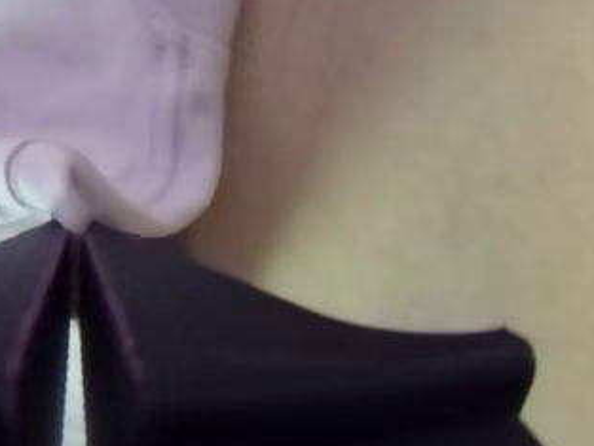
Where along the depth axis is the spot at pixel <243, 80>, counting from the camera?
Answer: 7.0 inches
Of the spot at pixel <448, 325> and the spot at pixel <257, 19>, which sits deeper in the scene?
Answer: The spot at pixel <448, 325>
What's the camera depth reading for the spot at pixel <190, 118>?
Answer: 6.9 inches
Estimate the camera's range to the spot at pixel <511, 223>.
Answer: 7.5 inches
More than 10 inches between the camera and the spot at pixel <306, 40>?
Answer: No
